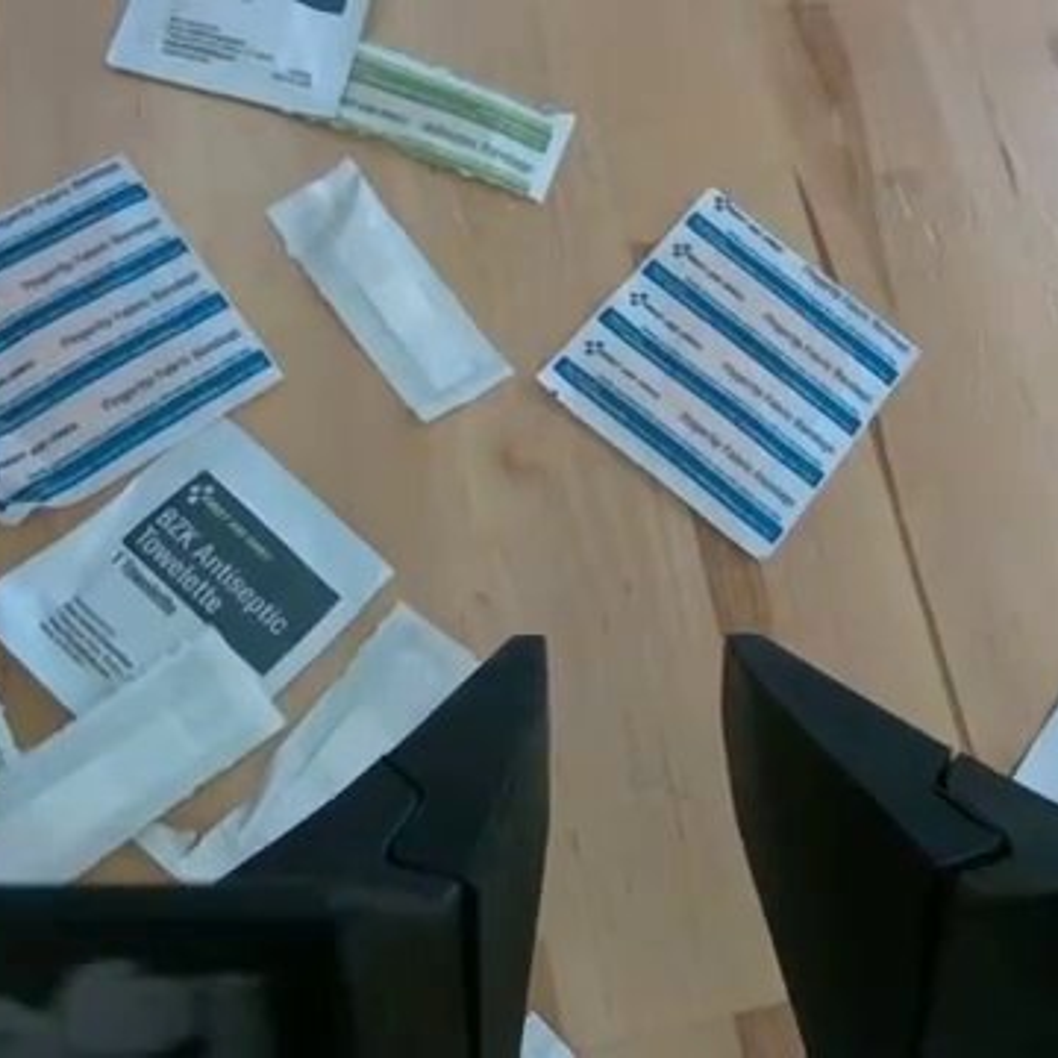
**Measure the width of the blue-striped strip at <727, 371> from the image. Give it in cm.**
Looks like 6.0 cm.

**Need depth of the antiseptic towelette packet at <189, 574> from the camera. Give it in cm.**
I'd say 17.5 cm.

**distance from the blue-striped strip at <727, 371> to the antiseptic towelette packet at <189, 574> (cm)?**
The distance is about 11.5 cm.

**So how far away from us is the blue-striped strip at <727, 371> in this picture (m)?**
Somewhere near 0.205 m.

